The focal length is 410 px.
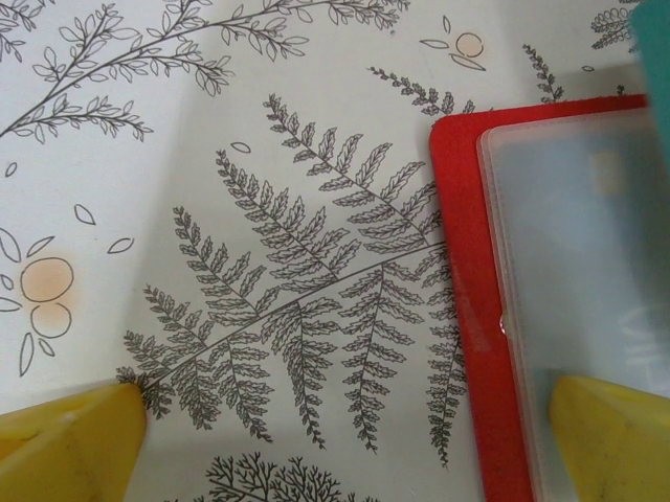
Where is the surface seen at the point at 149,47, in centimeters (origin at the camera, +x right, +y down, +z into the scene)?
(-5.0, -5.4, 10.7)

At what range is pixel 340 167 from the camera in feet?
0.348

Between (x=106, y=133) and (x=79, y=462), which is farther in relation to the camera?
(x=106, y=133)

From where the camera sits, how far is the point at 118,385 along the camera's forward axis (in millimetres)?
88

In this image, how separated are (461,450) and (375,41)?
4.28 inches

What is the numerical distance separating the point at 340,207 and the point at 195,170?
0.126ft

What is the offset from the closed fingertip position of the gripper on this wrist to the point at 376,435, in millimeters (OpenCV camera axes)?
(7, 11, 6)

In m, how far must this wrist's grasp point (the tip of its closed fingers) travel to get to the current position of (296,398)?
0.014

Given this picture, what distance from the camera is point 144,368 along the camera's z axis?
0.099 meters

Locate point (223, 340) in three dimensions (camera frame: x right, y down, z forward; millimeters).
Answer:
(-28, 22, 100)

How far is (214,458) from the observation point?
97 mm

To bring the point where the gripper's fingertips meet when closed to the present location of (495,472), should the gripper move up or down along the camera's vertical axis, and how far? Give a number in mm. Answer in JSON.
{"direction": "down", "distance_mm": 18}

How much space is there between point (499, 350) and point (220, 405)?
69mm

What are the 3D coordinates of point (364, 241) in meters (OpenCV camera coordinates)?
(0.007, -0.003, 0.104)

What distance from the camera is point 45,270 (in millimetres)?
100

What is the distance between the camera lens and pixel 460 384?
10.1 centimetres

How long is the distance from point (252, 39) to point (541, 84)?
3.13 inches

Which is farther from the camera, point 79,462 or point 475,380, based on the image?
point 475,380

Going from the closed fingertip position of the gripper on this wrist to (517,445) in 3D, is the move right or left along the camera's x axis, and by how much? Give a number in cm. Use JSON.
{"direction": "right", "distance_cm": 4.1}

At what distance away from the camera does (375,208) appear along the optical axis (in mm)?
105

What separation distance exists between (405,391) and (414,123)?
0.069 metres

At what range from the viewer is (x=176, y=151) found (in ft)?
0.344

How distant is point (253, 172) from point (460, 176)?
0.170 feet

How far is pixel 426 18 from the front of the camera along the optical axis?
11.1 centimetres
